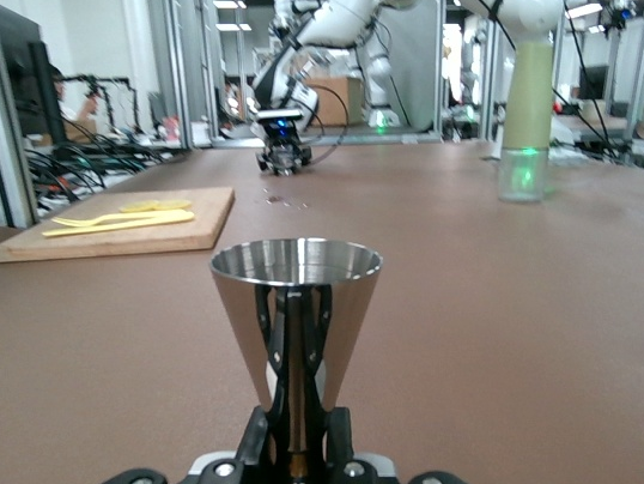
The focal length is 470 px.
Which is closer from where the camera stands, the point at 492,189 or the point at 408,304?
the point at 408,304

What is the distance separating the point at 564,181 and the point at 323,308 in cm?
92.7

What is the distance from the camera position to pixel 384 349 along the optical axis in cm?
30.6

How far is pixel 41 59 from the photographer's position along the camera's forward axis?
1.245 m

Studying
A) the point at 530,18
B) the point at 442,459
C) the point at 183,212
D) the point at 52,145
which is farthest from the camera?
the point at 52,145

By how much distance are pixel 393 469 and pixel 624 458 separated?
0.472ft

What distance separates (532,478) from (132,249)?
0.462m

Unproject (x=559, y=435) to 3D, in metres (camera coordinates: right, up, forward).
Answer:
(0.116, -0.094, 0.219)

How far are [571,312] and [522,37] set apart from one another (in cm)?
83.9

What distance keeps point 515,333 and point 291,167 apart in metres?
0.867

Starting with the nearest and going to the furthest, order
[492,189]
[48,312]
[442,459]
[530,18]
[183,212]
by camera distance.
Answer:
[442,459] < [48,312] < [183,212] < [492,189] < [530,18]

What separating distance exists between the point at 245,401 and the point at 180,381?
0.048m

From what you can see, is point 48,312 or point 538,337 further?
point 48,312

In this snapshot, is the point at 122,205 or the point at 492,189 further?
the point at 492,189

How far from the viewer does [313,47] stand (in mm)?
1232

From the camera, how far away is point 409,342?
1.028 ft

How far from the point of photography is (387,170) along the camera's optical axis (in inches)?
44.14

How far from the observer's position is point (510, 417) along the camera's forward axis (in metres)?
0.233

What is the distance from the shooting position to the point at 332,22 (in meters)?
1.172

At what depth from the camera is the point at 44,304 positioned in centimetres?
39.7

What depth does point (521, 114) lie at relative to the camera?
698 mm

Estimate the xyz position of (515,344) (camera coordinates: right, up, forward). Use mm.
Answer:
(129, -68, 304)

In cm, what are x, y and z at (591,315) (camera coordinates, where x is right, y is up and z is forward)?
(20.3, -5.5, 34.2)
